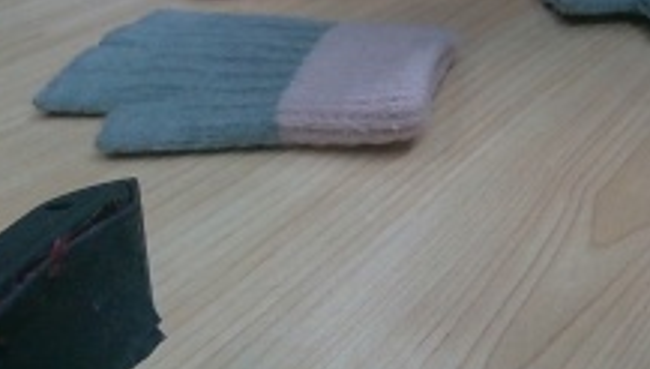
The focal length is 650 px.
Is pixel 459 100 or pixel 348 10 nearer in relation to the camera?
pixel 459 100

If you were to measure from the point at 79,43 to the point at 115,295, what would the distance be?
266 millimetres

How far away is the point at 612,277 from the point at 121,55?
21.6 cm

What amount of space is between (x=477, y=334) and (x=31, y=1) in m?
0.324

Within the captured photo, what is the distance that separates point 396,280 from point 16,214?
0.413 feet

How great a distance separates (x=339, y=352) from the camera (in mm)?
161

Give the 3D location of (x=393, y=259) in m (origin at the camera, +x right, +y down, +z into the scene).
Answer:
(0.020, 0.021, 0.185)

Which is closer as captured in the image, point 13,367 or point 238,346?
point 13,367

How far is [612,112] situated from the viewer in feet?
0.766

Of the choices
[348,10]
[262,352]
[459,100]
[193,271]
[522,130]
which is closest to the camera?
[262,352]

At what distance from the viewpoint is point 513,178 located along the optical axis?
0.208m

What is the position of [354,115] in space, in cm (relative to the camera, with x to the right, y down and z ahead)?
(1.1, -2.4, 22.5)

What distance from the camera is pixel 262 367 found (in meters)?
0.160

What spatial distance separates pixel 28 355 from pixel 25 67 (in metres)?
0.267

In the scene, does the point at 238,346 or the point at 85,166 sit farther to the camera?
the point at 85,166

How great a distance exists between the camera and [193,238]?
0.201 m

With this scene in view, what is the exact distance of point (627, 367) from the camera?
14.7cm

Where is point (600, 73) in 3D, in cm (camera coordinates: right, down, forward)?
(11.4, -4.6, 25.7)

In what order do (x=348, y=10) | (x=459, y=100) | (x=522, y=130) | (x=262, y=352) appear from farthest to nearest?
1. (x=348, y=10)
2. (x=459, y=100)
3. (x=522, y=130)
4. (x=262, y=352)

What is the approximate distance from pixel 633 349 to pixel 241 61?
0.602ft

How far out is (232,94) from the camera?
24.9 centimetres

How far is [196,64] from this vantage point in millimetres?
272

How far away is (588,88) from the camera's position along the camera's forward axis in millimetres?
249
